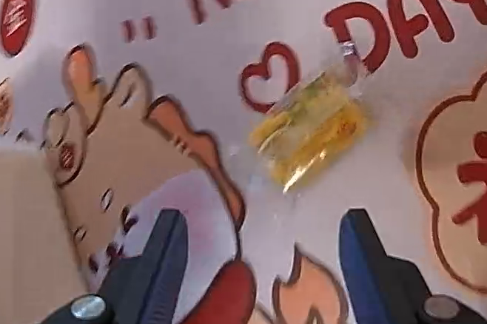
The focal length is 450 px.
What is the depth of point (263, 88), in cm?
18.8
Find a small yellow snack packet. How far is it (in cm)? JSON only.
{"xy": [320, 119], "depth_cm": 15.4}
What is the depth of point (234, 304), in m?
0.183
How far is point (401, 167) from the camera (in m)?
0.159
